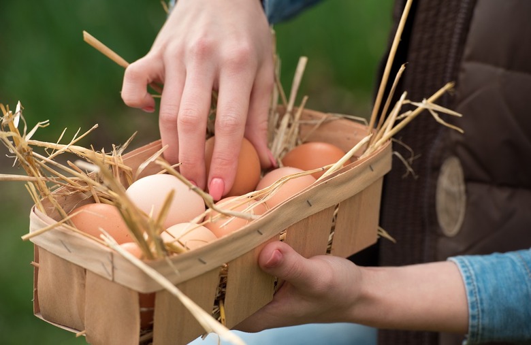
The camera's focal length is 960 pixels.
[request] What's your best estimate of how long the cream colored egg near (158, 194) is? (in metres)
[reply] Physically, the cream colored egg near (158, 194) is about 0.054 m in length.
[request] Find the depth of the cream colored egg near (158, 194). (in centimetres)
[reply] The distance from the camera to the cream colored egg near (158, 194) is 65.6 cm.
